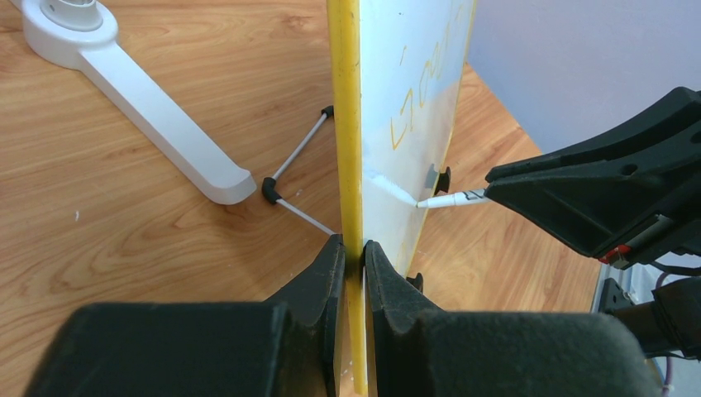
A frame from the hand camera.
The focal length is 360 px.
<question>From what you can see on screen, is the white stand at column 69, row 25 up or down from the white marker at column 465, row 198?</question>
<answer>up</answer>
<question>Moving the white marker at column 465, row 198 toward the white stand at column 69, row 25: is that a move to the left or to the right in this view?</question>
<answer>left</answer>
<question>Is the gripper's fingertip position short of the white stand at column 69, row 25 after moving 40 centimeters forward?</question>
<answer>No</answer>
